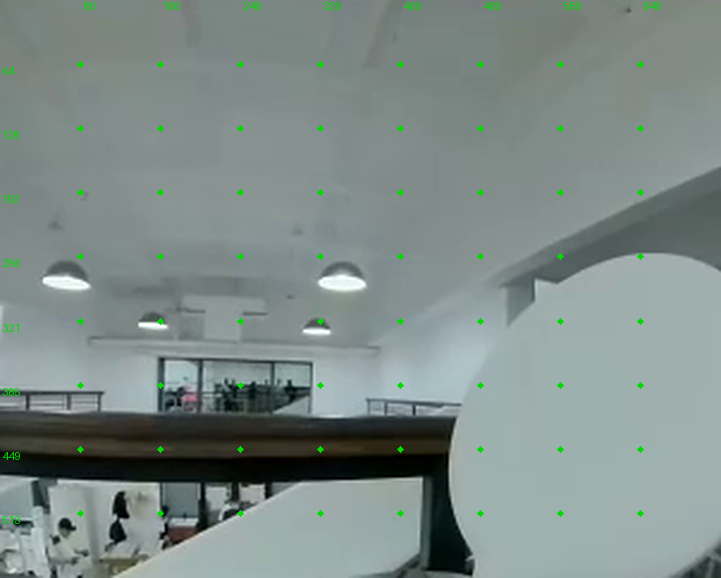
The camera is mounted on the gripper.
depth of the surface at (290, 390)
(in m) 6.07 m
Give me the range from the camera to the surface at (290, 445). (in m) 0.38 m
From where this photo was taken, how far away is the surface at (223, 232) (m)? 5.42 m
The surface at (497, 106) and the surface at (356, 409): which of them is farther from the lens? the surface at (356, 409)
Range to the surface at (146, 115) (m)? 3.30 m
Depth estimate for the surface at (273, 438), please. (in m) 0.38 m
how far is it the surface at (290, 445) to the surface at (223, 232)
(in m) 5.51 m
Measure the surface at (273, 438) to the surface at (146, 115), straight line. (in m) 4.00 m
